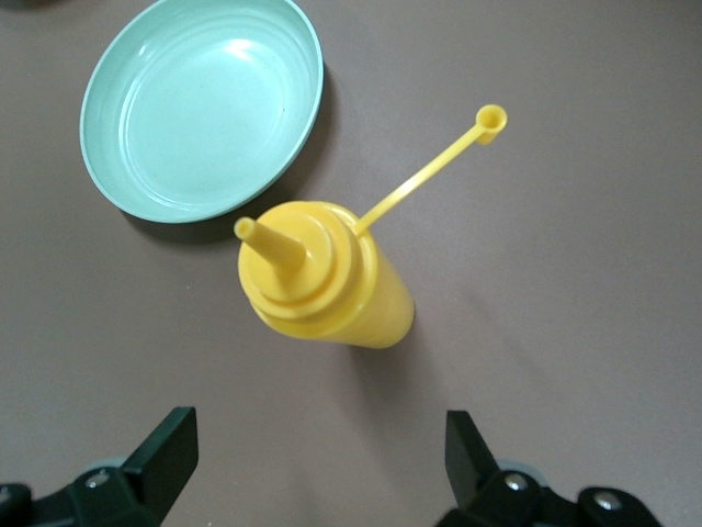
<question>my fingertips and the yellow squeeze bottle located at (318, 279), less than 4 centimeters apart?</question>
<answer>no</answer>
